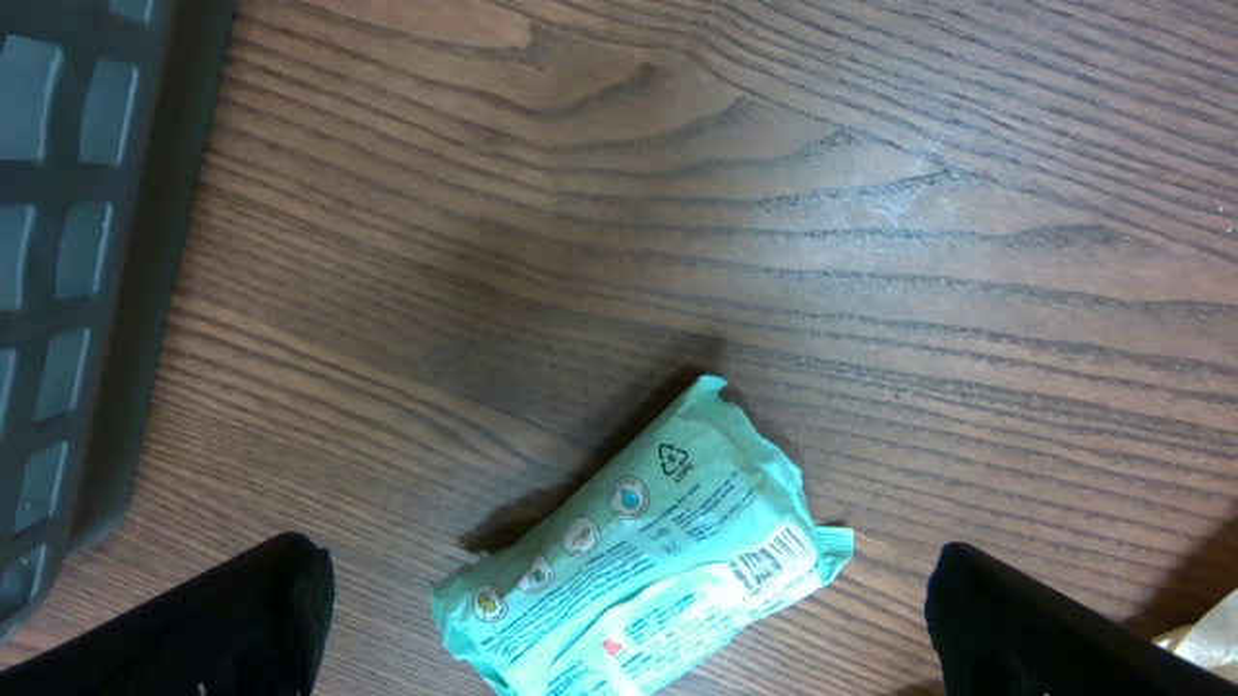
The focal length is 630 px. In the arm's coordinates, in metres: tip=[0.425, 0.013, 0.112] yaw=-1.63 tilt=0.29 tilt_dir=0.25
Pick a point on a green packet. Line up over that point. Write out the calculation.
Green packet: pixel (681, 548)
Going straight down, the gripper lands at: (652, 387)
Error right in the picture ≈ 0.012 m
Error up in the picture ≈ -0.044 m
Picture right, in the arm's axes = (cos(yaw), sin(yaw)) = (cos(-1.63), sin(-1.63)) = (-0.059, -0.998)
Picture up, in the arm's axes = (-sin(yaw), cos(yaw)) = (0.998, -0.059)
Move = error right × picture right + error up × picture up = 0.012 × (-0.059, -0.998) + (-0.044) × (0.998, -0.059) = (-0.045, -0.009) m
New position = tip + move = (0.425, 0.013) + (-0.045, -0.009) = (0.380, 0.004) m
Length of the move = √((-0.045)² + (-0.009)²) = 0.046 m
Lined up to begin with (within 0.02 m)? 0.046 ≥ 0.02, so no
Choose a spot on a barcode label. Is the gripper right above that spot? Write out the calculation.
Barcode label: pixel (780, 561)
Going straight down, the gripper lands at: (652, 387)
Error right in the picture ≈ 0.043 m
Error up in the picture ≈ -0.050 m
Picture right, in the arm's axes = (cos(yaw), sin(yaw)) = (cos(-1.63), sin(-1.63)) = (-0.059, -0.998)
Picture up, in the arm's axes = (-sin(yaw), cos(yaw)) = (0.998, -0.059)
Move = error right × picture right + error up × picture up = 0.043 × (-0.059, -0.998) + (-0.050) × (0.998, -0.059) = (-0.052, -0.040) m
New position = tip + move = (0.425, 0.013) + (-0.052, -0.040) = (0.373, -0.027) m
Length of the move = √((-0.052)² + (-0.040)²) = 0.066 m
Lined up (within 0.02 m)? 0.066 ≥ 0.02, so no
